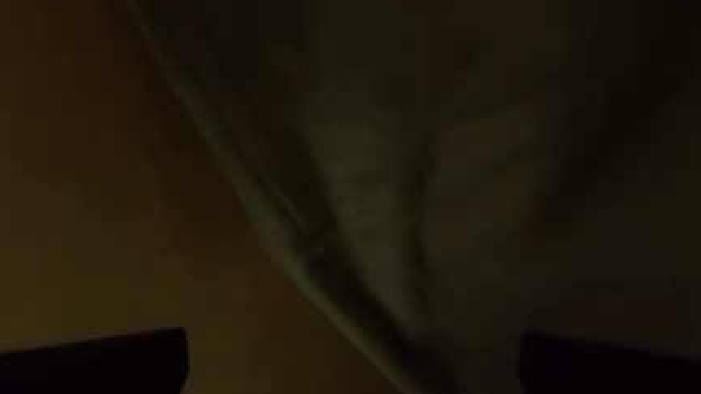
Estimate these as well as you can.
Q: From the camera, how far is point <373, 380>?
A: ~5.8 inches
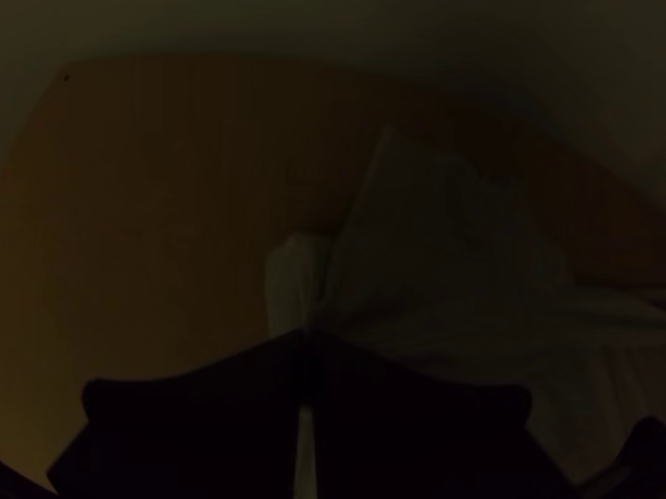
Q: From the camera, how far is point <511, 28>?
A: ~8.9 inches
